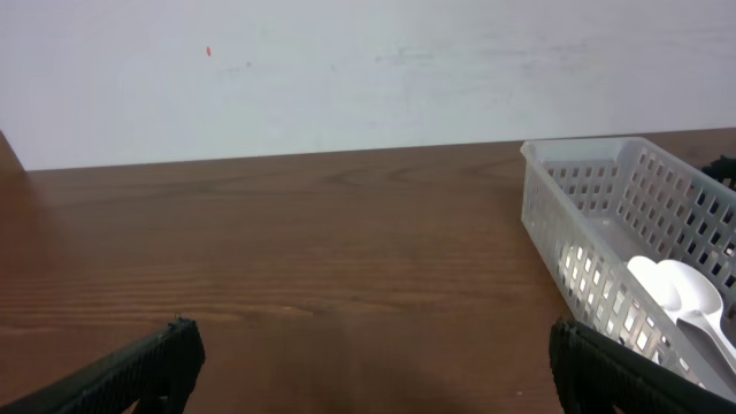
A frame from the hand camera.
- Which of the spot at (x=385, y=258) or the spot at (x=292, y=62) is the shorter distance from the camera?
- The spot at (x=385, y=258) and the spot at (x=292, y=62) differ in depth, and the closer of them is the spot at (x=385, y=258).
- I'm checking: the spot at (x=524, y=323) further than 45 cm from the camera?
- No
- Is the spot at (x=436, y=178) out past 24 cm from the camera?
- Yes
